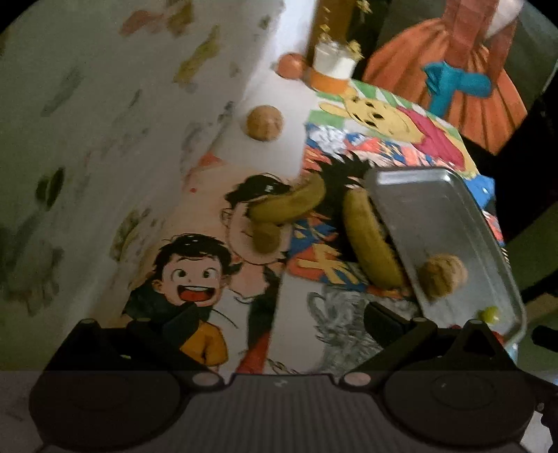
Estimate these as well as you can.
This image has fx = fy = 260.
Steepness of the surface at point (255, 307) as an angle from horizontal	0 deg
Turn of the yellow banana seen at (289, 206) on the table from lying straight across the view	39 deg
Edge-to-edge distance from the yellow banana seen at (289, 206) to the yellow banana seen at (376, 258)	2 cm
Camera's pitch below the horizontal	55 deg
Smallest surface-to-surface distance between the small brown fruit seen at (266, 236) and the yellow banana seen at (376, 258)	7 cm
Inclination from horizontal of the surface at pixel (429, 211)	4 deg
